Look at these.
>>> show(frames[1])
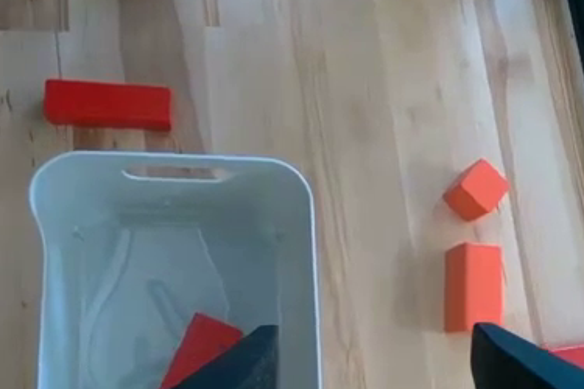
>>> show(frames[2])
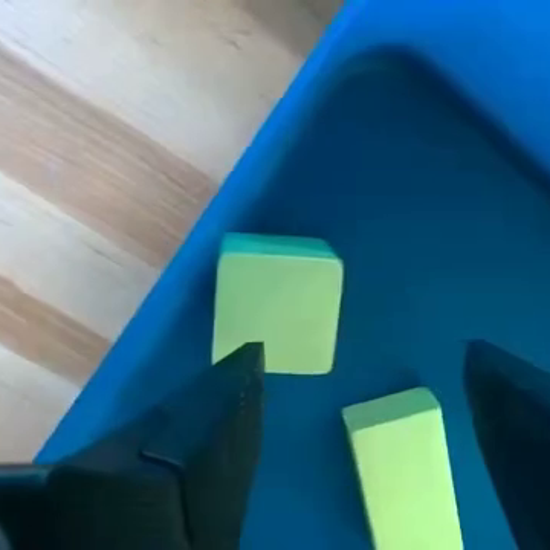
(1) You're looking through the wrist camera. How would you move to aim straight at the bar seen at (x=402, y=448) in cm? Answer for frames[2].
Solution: It needs 1.4cm right and 4.5cm down.
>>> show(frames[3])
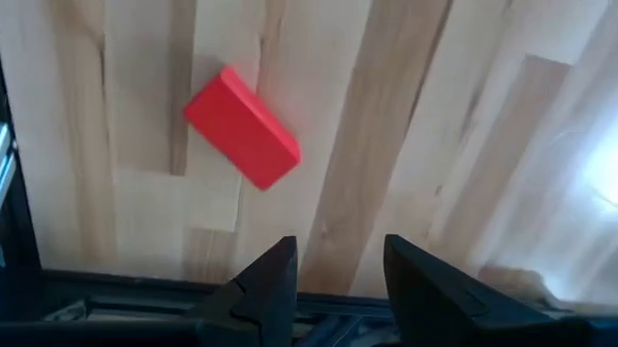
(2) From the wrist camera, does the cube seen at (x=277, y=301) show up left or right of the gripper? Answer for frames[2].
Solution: It's left for the cube seen at (x=277, y=301).
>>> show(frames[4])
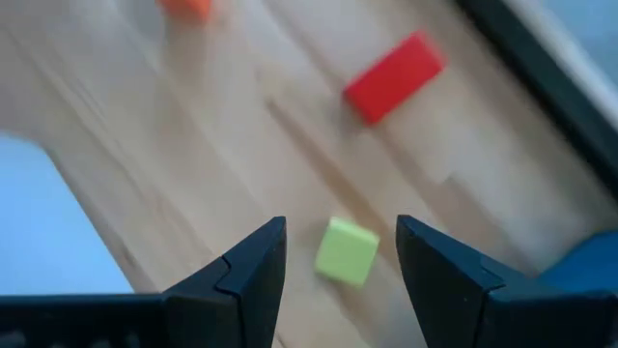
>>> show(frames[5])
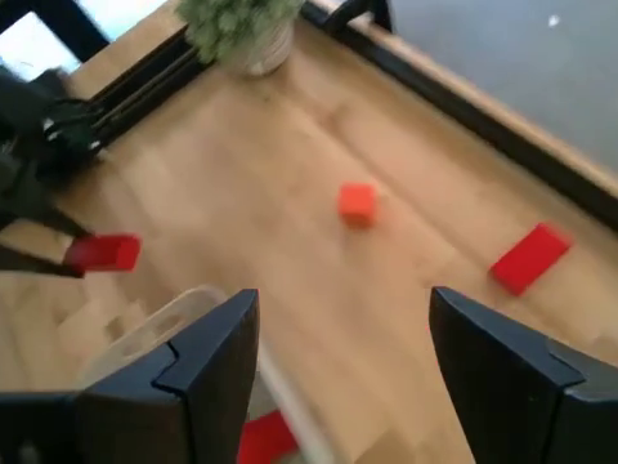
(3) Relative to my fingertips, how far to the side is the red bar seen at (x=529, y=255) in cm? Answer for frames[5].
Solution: I'd say 16.8cm right.
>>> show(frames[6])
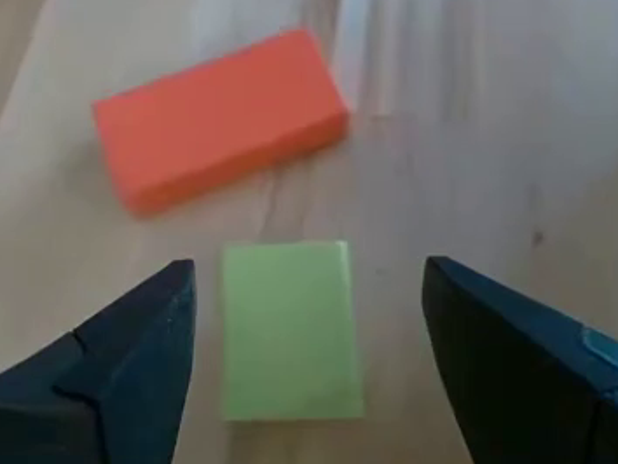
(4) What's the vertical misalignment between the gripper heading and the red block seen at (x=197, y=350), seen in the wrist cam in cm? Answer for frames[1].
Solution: Move 10.5cm down.
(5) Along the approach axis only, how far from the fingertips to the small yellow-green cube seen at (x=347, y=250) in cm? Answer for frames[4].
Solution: Approximately 6.1cm.
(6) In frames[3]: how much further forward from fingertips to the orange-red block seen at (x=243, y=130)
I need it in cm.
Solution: 8.1cm from the fingertips.
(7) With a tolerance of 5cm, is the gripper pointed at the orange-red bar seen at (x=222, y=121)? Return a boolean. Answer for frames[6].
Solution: True
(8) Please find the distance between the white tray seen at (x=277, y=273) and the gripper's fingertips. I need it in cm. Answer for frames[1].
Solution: Close to 23.4cm.
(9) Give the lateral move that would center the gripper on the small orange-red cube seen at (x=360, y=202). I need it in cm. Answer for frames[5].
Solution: Roughly 3.5cm right for the small orange-red cube seen at (x=360, y=202).
